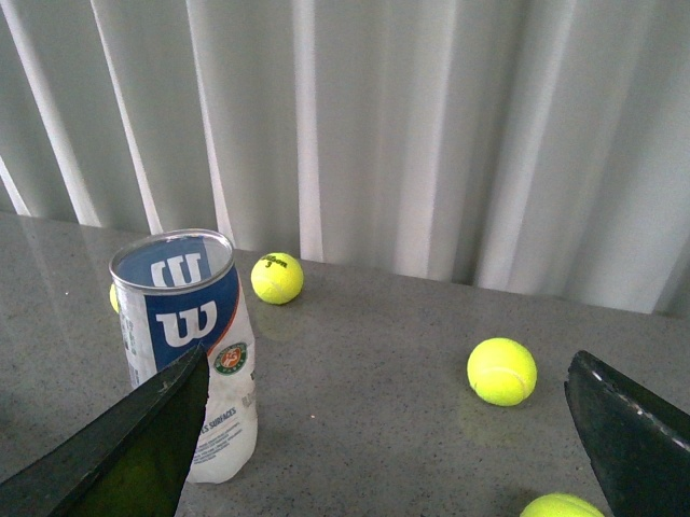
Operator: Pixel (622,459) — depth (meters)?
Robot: 0.082m
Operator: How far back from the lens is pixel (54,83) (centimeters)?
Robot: 63.9cm
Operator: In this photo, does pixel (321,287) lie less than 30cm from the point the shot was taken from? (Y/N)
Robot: N
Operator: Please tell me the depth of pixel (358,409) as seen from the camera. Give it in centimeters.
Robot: 43.9cm
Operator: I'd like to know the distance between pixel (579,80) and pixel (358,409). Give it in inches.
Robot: 17.1in
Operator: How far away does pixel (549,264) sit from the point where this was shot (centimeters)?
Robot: 61.2cm
